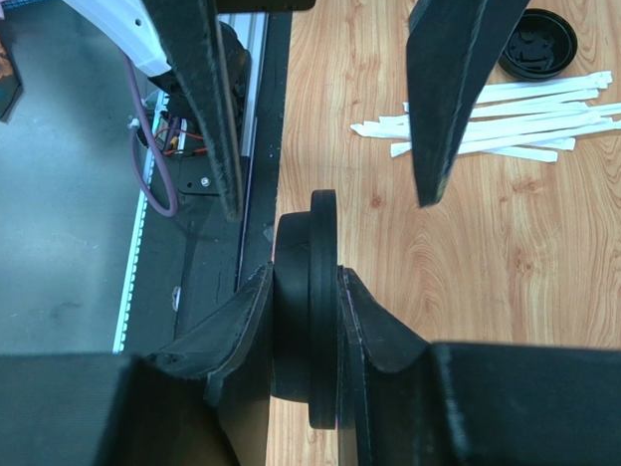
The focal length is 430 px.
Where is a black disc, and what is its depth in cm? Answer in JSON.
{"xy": [324, 204], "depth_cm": 15.2}
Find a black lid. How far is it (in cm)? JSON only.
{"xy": [539, 52], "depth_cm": 51.1}
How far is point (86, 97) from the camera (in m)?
0.56
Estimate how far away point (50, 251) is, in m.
0.51
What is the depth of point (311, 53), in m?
0.56
